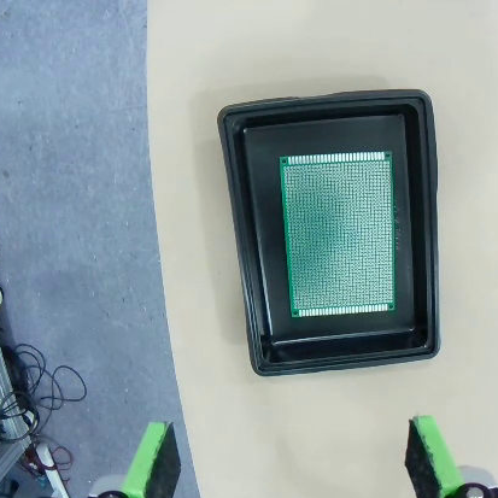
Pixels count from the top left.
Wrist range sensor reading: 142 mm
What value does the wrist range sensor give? 142 mm
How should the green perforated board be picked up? Gently, by its edges
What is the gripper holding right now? Nothing
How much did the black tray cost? The photo can't show what the tray cost, so I can't tell.
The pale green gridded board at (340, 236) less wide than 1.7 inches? Nope.
